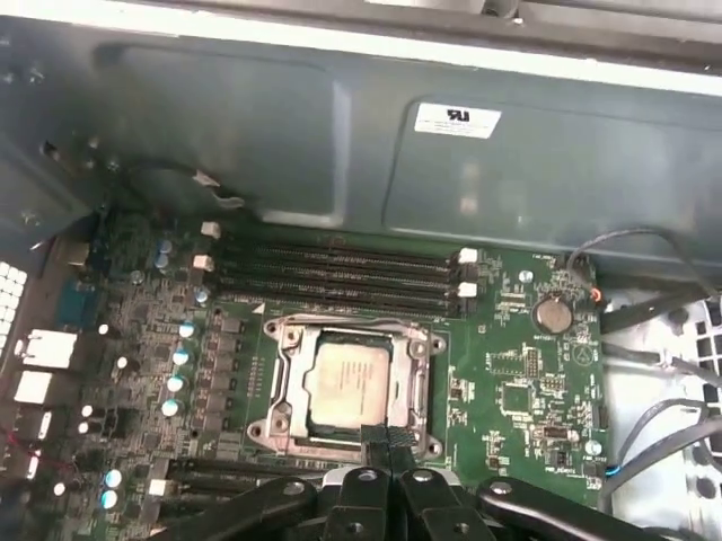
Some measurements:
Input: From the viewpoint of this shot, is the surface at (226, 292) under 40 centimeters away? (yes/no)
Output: yes
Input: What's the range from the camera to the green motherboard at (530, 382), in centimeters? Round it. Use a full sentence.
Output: Along the camera's viewing axis, the green motherboard at (530, 382) is 25 centimeters out.
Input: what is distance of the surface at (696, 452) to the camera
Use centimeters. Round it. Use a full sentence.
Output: In this image, the depth of the surface at (696, 452) is roughly 26 centimeters.
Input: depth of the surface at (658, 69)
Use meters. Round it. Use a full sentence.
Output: In camera coordinates, the surface at (658, 69) has a depth of 0.13 meters.
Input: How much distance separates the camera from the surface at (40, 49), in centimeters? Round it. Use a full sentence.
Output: From the lens, the surface at (40, 49) is about 14 centimeters away.
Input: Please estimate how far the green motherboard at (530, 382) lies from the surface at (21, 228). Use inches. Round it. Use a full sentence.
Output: The surface at (21, 228) lies at a distance from the green motherboard at (530, 382) of about 11 inches.
